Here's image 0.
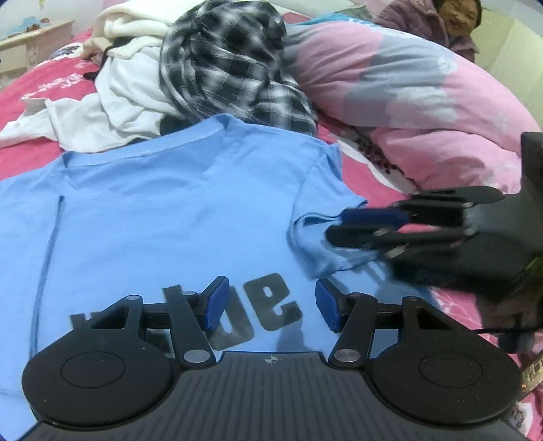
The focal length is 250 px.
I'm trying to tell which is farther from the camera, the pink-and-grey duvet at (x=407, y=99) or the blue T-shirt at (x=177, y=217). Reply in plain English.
The pink-and-grey duvet is more distant.
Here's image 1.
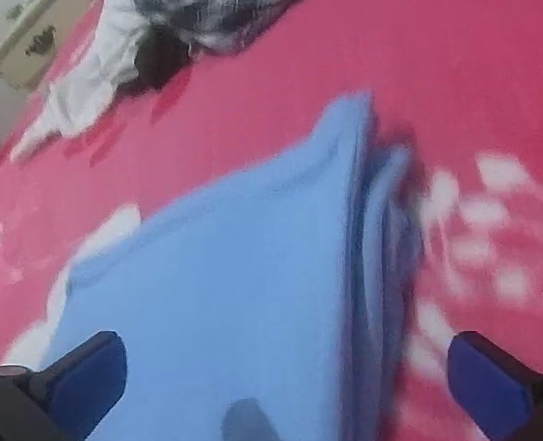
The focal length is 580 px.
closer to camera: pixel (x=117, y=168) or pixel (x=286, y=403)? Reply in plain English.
Pretty sure it's pixel (x=286, y=403).
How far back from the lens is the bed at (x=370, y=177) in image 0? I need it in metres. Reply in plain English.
Depth: 0.406 metres.
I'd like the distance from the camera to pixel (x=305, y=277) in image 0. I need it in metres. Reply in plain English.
Maybe 0.216 metres.
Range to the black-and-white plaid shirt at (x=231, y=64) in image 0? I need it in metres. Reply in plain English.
Around 0.343 metres.
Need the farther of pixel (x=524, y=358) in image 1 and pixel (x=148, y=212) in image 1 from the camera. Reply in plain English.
It would be pixel (x=148, y=212) in image 1.
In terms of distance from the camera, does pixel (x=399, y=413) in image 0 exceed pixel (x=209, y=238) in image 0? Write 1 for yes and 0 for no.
0
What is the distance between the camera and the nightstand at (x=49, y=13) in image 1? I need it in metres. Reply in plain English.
About 1.320 metres from the camera.
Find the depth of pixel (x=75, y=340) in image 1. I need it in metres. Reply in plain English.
About 0.296 metres.
